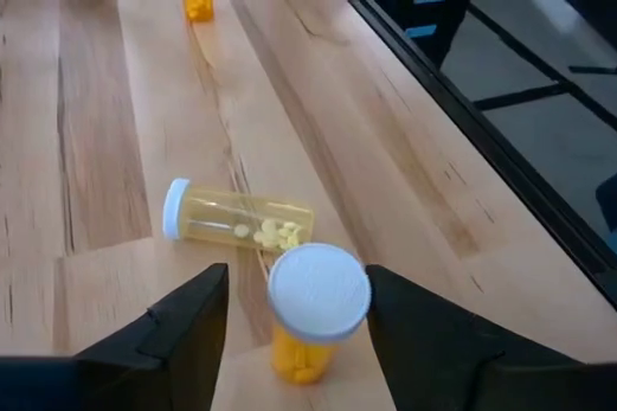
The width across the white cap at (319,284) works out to 1.0 inches.
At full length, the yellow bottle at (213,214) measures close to 2.6 inches.
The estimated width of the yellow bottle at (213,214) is 0.9 inches.
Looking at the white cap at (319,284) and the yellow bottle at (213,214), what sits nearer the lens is the white cap.
